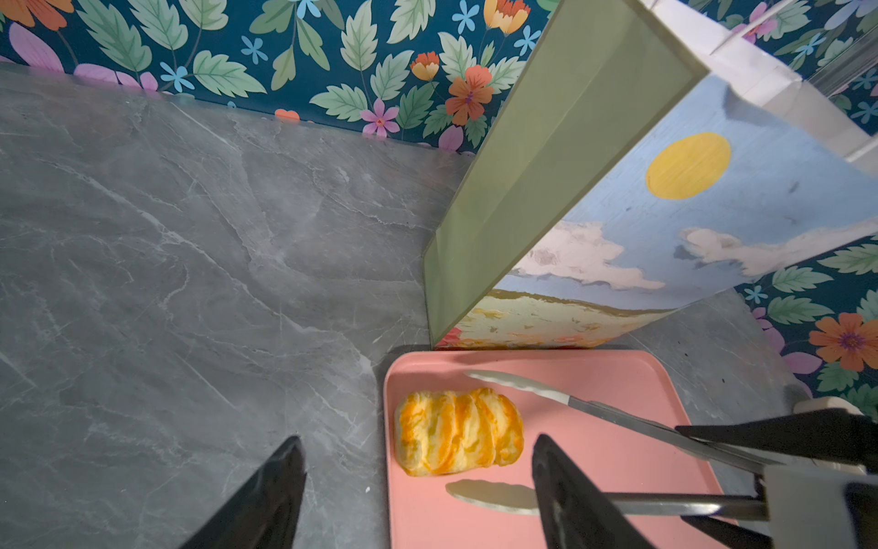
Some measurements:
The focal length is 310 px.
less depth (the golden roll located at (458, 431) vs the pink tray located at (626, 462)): golden roll
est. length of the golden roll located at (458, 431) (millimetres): 109
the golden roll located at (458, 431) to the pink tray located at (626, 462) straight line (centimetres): 22
